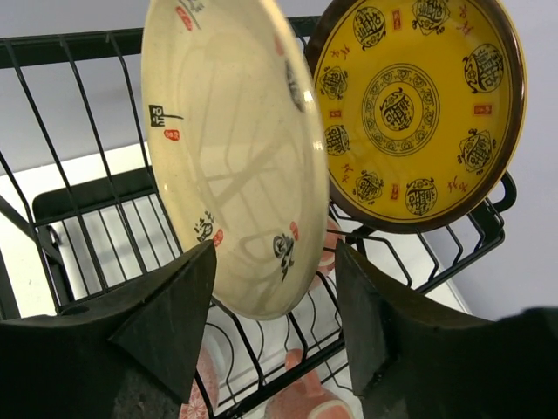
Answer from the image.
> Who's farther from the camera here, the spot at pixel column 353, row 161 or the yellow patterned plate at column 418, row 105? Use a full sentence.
Of the spot at pixel column 353, row 161 and the yellow patterned plate at column 418, row 105, the camera is farther from the spot at pixel column 353, row 161.
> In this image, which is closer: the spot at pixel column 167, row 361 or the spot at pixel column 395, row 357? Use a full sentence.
Of the spot at pixel column 167, row 361 and the spot at pixel column 395, row 357, the one in front from the camera's view is the spot at pixel column 395, row 357.
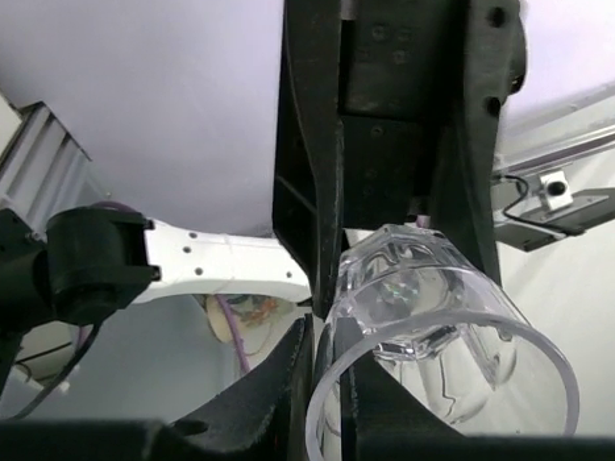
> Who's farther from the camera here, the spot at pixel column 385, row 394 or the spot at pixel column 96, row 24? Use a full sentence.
Of the spot at pixel column 385, row 394 and the spot at pixel column 96, row 24, the camera is farther from the spot at pixel column 96, row 24.
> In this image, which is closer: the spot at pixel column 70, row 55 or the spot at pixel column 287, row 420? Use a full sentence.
Of the spot at pixel column 70, row 55 and the spot at pixel column 287, row 420, the one in front from the camera's view is the spot at pixel column 287, row 420.
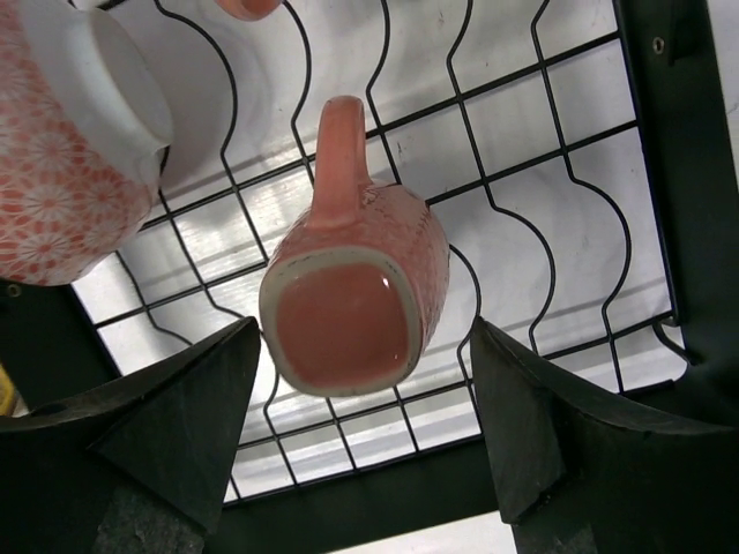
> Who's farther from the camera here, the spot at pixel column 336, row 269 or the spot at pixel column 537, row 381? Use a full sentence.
Of the spot at pixel column 336, row 269 and the spot at pixel column 537, row 381, the camera is farther from the spot at pixel column 336, row 269.
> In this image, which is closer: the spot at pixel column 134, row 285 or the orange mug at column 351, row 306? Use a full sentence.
Of the spot at pixel column 134, row 285 and the orange mug at column 351, row 306, the one in front from the camera's view is the orange mug at column 351, row 306.
